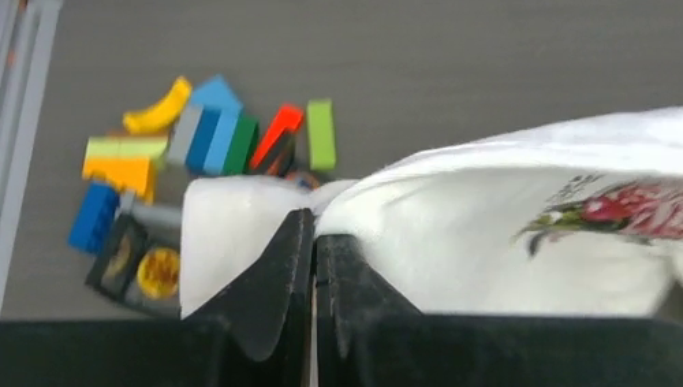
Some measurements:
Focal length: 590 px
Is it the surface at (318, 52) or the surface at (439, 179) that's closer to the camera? surface at (439, 179)
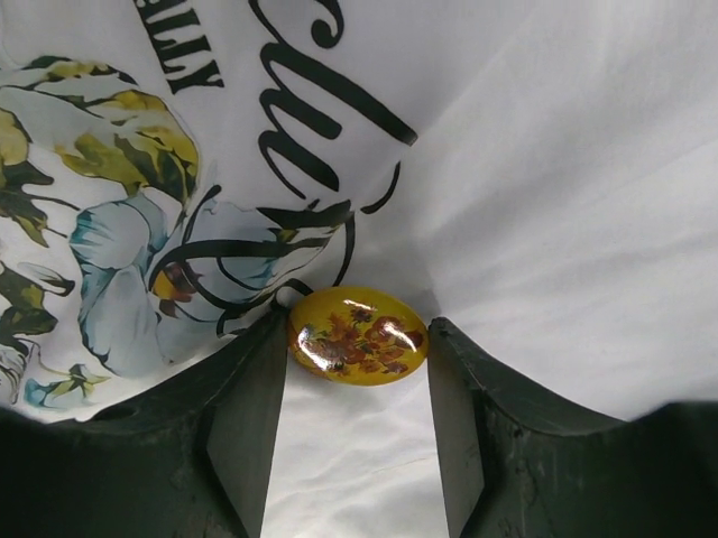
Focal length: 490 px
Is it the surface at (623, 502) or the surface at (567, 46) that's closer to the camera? surface at (623, 502)
